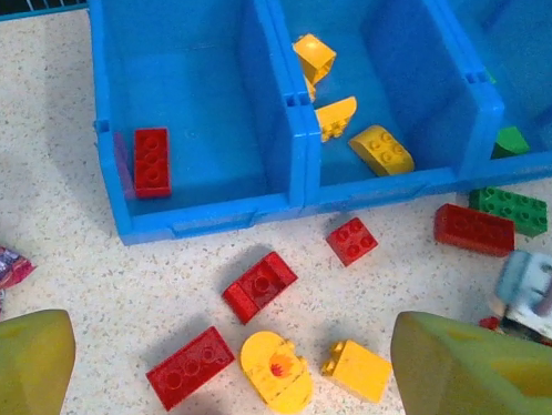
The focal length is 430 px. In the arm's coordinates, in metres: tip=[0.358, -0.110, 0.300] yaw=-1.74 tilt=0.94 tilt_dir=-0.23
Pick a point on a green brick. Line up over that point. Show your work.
Green brick: at (510, 141)
Where the gripper would land: (206, 376)
Error right in the picture ≈ 0.292 m
Error up in the picture ≈ 0.210 m
Picture right, in the arm's axes = (cos(yaw), sin(yaw)) = (cos(-1.74), sin(-1.74)) = (-0.168, -0.986)
Picture up, in the arm's axes = (-sin(yaw), cos(yaw)) = (0.986, -0.168)
Move = error right × picture right + error up × picture up = 0.292 × (-0.168, -0.986) + 0.210 × (0.986, -0.168) = (0.158, -0.323) m
Goal = tip + move = (0.358, -0.110) + (0.158, -0.323) = (0.516, -0.433) m
Distance to move = √(0.158² + (-0.323)²) = 0.360 m
Lined up already (within 0.02 m)? 0.360 ≥ 0.02, so no
